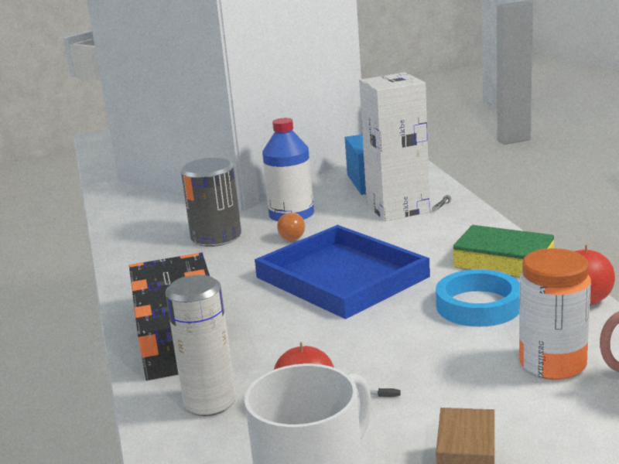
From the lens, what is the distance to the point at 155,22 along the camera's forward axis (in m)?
1.387

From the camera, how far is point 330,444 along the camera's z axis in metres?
0.716

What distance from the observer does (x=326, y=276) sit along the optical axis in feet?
3.844

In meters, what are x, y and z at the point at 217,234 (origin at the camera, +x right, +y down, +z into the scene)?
(-0.128, 0.004, 1.286)

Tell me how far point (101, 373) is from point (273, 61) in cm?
123.2

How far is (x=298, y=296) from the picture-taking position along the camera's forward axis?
1.131 m

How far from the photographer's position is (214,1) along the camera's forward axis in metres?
1.293

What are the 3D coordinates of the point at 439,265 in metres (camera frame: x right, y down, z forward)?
(0.166, 0.043, 1.180)

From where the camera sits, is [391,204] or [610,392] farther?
[391,204]

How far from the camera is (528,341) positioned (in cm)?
91.3

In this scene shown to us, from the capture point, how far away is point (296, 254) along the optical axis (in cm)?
121.9

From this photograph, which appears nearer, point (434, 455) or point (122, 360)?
point (434, 455)

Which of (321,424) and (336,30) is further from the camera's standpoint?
(336,30)

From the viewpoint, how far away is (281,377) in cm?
78.4

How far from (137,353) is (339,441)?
0.386 meters

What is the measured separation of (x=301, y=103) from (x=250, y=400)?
31.24 inches

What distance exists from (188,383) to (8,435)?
1398mm
